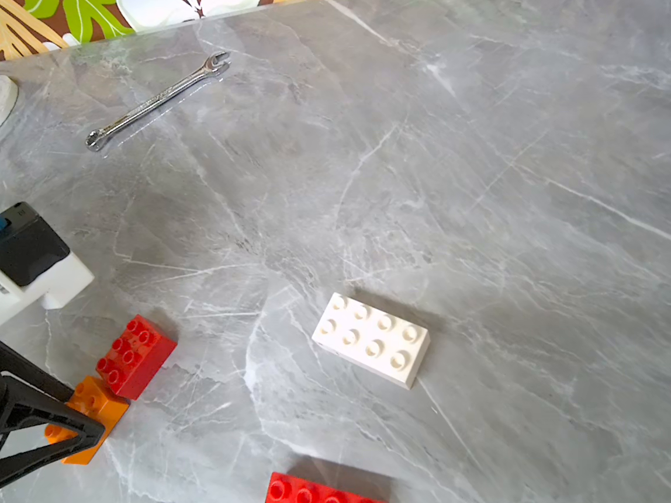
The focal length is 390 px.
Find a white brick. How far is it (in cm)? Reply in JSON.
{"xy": [367, 336], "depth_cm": 23.3}
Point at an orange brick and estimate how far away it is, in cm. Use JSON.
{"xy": [91, 399], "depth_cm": 28.1}
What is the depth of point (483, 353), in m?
0.23
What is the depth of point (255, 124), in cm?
36.7
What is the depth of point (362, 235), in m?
0.29
